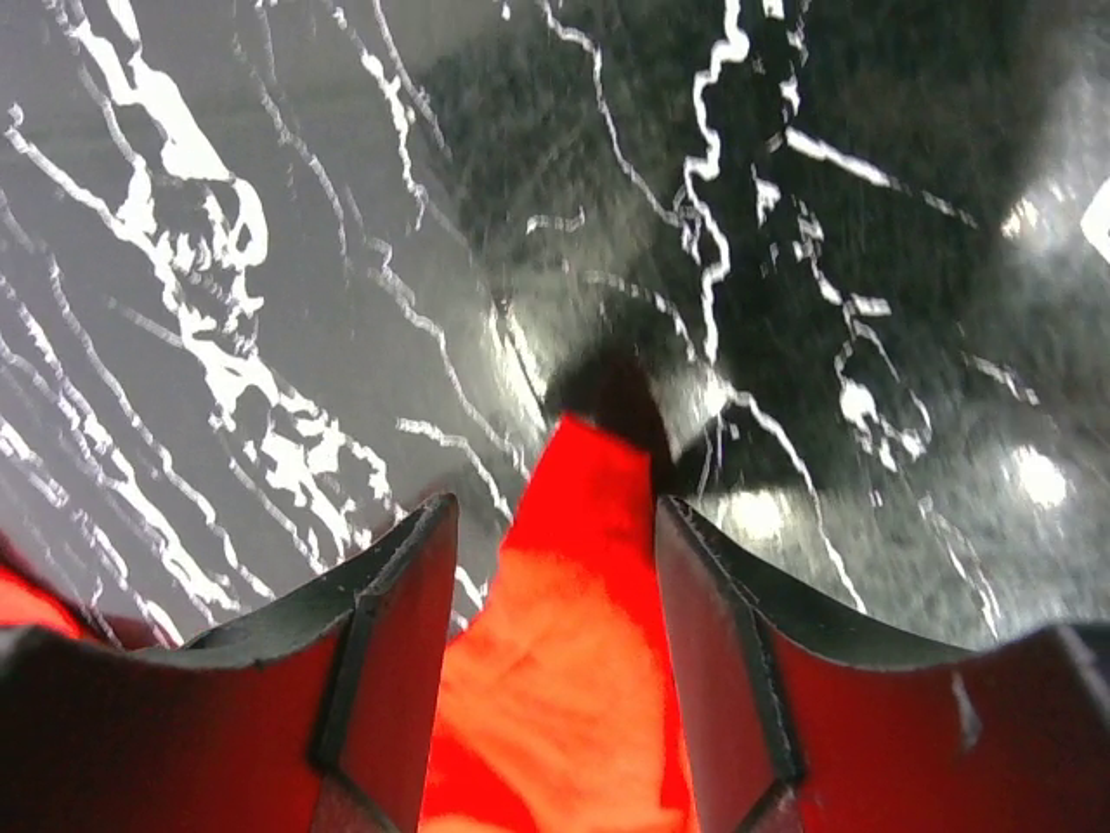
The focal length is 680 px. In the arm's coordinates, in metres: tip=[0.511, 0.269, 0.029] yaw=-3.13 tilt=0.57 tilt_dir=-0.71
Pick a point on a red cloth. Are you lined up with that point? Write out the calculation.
Red cloth: pixel (557, 736)
Going straight down, the gripper lands at: (579, 481)
Gap right in the picture ~ -0.006 m
Gap up in the picture ~ -0.094 m
Picture right, in the arm's axes = (cos(yaw), sin(yaw)) = (cos(-3.13), sin(-3.13)) = (-1.000, -0.012)
Picture up, in the arm's axes = (-sin(yaw), cos(yaw)) = (0.012, -1.000)
Move = gap right * picture right + gap up * picture up = -0.006 * (-1.000, -0.012) + (-0.094) * (0.012, -1.000) = (0.005, 0.094) m
New position = tip + move = (0.511, 0.269) + (0.005, 0.094) = (0.516, 0.363) m
Length of the move = sqrt(0.005**2 + 0.094**2) = 0.094 m
Lined up (within 0.02 m)? 0.094 >= 0.02, so no
